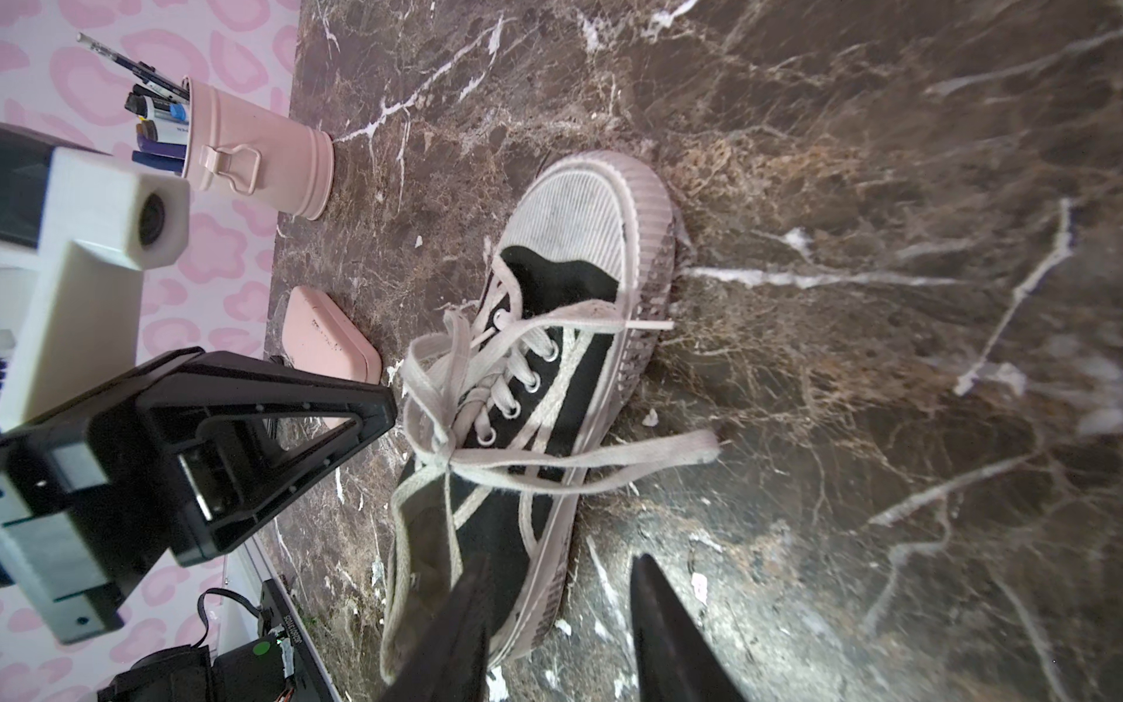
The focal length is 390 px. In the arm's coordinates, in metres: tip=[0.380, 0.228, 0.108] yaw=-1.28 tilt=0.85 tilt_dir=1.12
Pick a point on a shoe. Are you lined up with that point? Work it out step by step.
Shoe: at (520, 386)
Spot straight below the gripper: (701, 489)
Gap right in the picture: about -0.062 m
Gap up in the picture: about 0.041 m
Picture right, in the arm's axes = (cos(yaw), sin(yaw)) = (cos(-1.28), sin(-1.28)) = (0.287, -0.958)
Picture up, in the arm's axes = (-sin(yaw), cos(yaw)) = (0.958, 0.287)
Move = gap right * picture right + gap up * picture up = -0.062 * (0.287, -0.958) + 0.041 * (0.958, 0.287) = (0.021, 0.071) m
New position = tip + move = (0.380, 0.228) + (0.021, 0.071) = (0.401, 0.299) m
Distance to move = sqrt(0.021^2 + 0.071^2) = 0.074 m
Lined up (within 0.02 m)? 0.074 >= 0.02, so no
